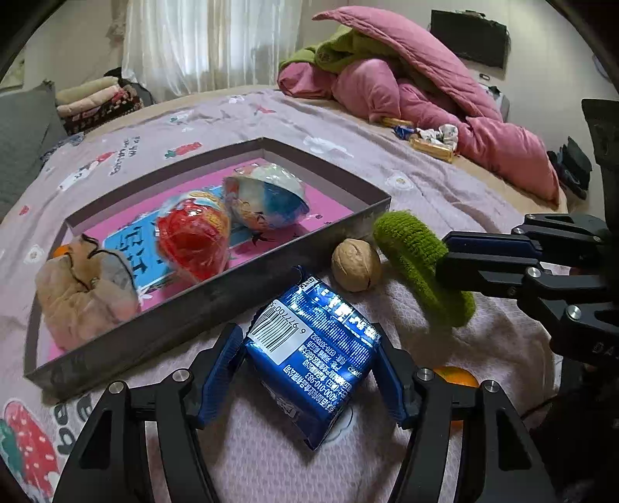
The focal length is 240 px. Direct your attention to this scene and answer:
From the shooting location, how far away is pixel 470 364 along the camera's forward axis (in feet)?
0.388

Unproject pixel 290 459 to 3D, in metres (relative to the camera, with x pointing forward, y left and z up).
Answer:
(0.087, 0.008, -0.094)

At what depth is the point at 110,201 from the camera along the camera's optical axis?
0.217 metres

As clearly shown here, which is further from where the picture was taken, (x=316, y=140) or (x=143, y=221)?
(x=316, y=140)

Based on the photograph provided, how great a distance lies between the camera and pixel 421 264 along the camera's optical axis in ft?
0.367

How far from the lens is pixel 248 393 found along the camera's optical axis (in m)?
0.110

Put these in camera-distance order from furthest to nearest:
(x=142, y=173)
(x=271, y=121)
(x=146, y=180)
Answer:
(x=271, y=121) → (x=142, y=173) → (x=146, y=180)

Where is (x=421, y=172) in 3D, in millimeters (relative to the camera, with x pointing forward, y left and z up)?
(294, -165, 132)

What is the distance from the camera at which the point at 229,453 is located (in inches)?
3.42

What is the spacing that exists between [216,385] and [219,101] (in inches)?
34.47

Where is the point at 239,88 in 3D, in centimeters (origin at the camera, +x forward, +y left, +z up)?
(111.7, 40.1, 107.3)

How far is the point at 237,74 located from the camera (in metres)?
1.959

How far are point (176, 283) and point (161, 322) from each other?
49 millimetres

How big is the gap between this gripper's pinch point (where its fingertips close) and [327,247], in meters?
0.054

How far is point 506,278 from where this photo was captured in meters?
0.077

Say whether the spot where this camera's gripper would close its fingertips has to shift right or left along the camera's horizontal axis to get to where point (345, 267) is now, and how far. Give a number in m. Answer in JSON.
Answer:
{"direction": "right", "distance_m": 0.024}

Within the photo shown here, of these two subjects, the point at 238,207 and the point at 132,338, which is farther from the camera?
the point at 238,207

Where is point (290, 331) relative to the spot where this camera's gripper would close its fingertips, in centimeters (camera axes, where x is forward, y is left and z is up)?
(-3.4, 0.6, 0.8)

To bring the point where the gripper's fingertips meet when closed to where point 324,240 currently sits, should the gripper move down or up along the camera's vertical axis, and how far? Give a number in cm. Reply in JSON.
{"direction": "up", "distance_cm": 5.0}

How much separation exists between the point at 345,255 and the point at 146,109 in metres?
1.555

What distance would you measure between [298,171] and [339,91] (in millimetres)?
597

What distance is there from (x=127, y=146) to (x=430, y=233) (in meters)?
0.641

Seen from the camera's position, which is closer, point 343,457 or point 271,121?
point 343,457

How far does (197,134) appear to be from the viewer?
0.424 metres

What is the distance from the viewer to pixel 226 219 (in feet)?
0.466

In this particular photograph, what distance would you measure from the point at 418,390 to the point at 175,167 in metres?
0.325

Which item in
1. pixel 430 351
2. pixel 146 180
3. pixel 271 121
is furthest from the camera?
pixel 271 121
